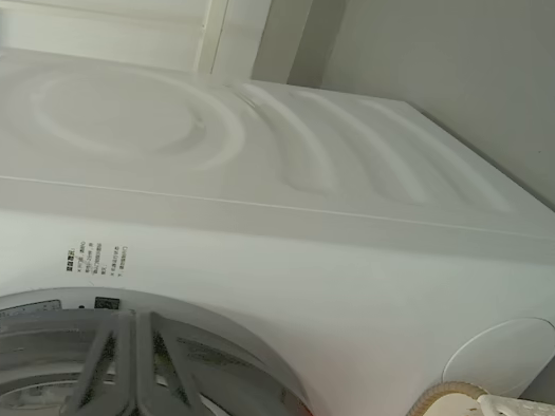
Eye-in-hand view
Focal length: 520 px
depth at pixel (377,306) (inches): 19.0
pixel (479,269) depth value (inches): 19.5
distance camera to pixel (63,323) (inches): 14.8
